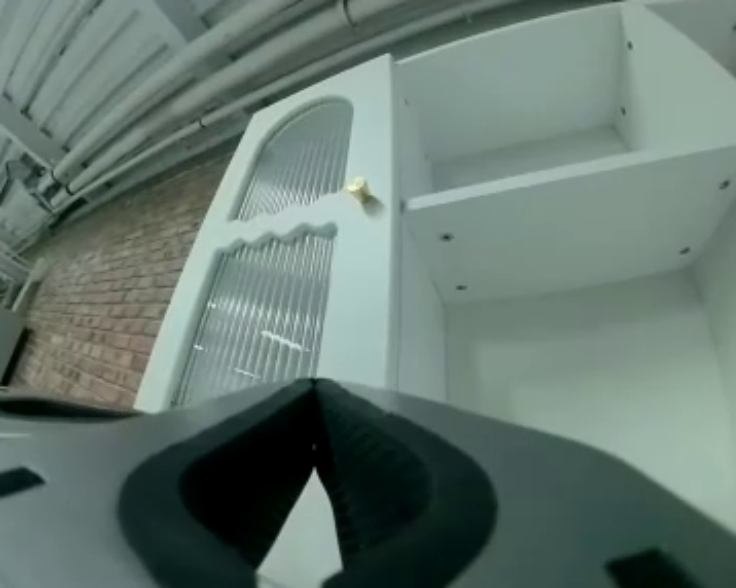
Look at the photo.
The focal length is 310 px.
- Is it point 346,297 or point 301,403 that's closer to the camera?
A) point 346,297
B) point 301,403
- B
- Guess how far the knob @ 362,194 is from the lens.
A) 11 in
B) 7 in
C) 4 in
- A
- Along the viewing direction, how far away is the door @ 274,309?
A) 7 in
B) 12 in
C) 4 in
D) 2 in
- B
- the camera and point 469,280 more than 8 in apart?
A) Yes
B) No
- A
